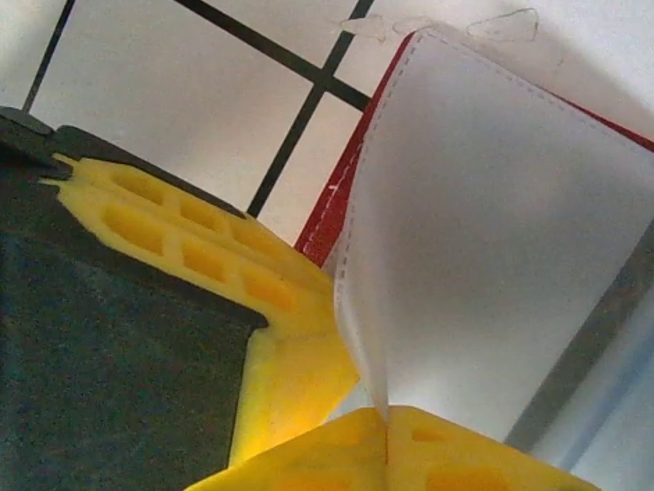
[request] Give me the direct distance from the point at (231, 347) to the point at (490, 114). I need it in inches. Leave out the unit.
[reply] 2.8
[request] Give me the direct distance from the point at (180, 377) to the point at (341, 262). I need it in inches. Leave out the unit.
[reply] 2.2
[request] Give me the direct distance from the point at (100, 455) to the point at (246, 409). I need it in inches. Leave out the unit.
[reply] 0.8
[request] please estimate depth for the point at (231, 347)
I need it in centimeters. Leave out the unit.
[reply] 8.0
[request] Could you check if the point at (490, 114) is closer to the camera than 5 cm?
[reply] No
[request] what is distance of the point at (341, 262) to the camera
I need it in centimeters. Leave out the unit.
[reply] 12.8
